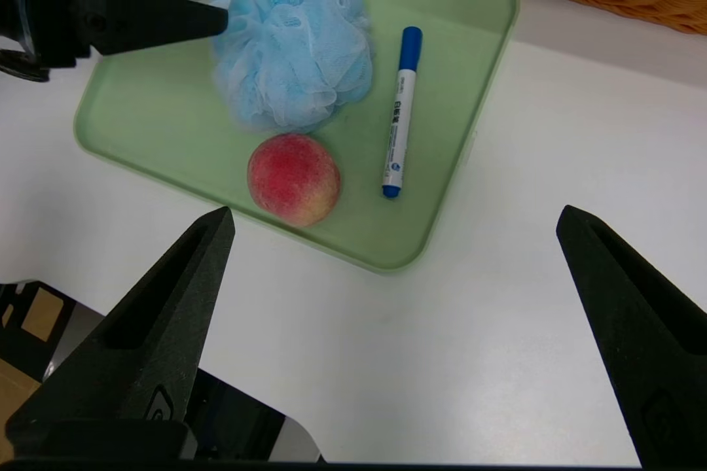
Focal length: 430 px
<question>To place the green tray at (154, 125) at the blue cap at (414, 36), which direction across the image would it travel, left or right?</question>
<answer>right</answer>
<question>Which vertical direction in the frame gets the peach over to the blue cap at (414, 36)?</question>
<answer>up</answer>
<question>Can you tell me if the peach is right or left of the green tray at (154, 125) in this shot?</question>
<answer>right</answer>
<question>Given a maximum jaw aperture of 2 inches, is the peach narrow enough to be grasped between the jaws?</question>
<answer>no</answer>
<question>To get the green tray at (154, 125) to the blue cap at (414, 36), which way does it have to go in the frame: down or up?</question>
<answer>up</answer>
